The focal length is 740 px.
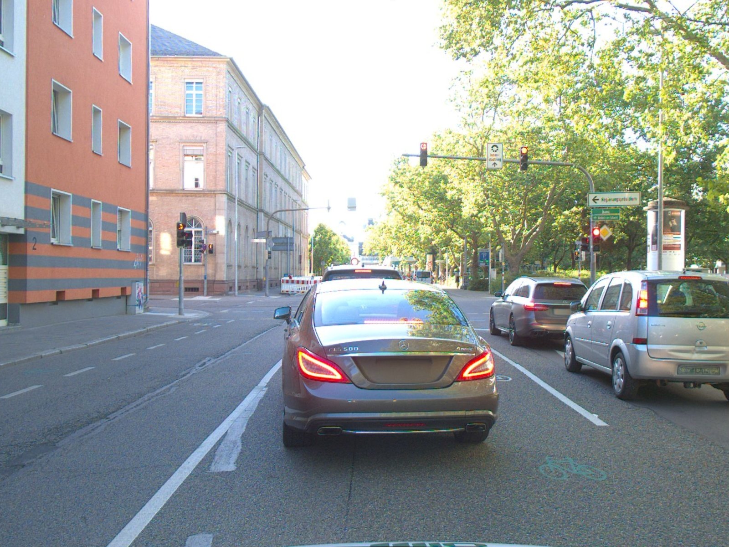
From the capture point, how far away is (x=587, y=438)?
6.83m

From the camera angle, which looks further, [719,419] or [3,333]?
[3,333]

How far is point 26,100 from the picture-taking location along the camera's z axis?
18084 mm

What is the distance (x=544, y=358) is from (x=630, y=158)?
35556 mm

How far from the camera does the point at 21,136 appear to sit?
17880mm

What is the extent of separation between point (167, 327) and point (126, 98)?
26.8 feet

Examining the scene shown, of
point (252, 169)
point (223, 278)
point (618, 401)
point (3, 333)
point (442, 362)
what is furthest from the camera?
point (252, 169)

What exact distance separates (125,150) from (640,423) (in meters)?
21.9

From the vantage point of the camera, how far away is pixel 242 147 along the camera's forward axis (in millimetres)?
50216

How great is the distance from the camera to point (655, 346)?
8.86 meters

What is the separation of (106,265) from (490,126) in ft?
104

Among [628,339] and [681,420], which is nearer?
[681,420]

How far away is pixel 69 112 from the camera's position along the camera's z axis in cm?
2071

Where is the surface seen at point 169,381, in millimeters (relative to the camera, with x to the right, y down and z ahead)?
(-2821, 1487, 10773)

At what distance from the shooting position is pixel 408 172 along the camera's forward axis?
2792 inches

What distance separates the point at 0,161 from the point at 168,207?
2740 cm

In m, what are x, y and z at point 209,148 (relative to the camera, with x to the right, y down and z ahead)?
(-9.31, -7.12, 44.48)

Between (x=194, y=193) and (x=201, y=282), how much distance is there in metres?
5.10

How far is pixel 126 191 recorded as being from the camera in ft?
82.4

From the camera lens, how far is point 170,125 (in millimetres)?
44505

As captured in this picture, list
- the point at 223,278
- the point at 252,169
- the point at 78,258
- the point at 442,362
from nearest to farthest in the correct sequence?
the point at 442,362
the point at 78,258
the point at 223,278
the point at 252,169

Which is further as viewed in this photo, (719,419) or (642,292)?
(642,292)

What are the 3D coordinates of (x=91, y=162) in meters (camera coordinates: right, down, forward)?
(-8.10, -3.15, 22.16)
